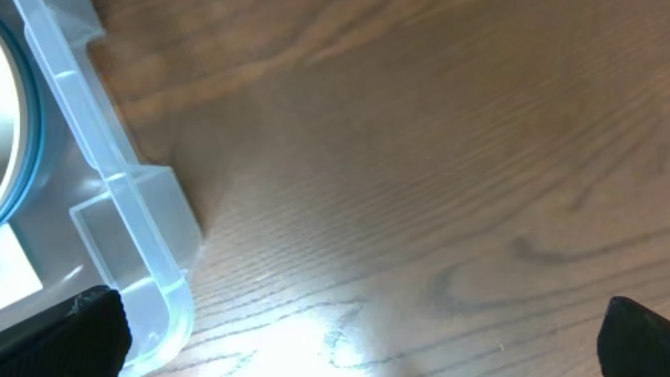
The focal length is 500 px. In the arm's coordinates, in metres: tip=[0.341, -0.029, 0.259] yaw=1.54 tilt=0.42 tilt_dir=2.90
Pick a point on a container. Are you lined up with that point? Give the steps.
Container: at (104, 225)
Where the gripper would land: (323, 195)
Gap right in the image ≈ -0.152 m
Gap up in the image ≈ -0.019 m
Image right, in the arm's axes = (cos(yaw), sin(yaw)) = (cos(1.54), sin(1.54)) = (0.031, 1.000)
Image up, in the arm's axes = (-sin(yaw), cos(yaw)) = (-1.000, 0.031)
Move = gap right × image right + gap up × image up = -0.152 × (0.031, 1.000) + (-0.019) × (-1.000, 0.031) = (0.014, -0.153) m
Goal = tip + move = (0.341, -0.029) + (0.014, -0.153) = (0.355, -0.182) m
Length of the move = √(0.014² + (-0.153)²) = 0.154 m
Lined up (within 0.02 m)? 0.154 ≥ 0.02, so no
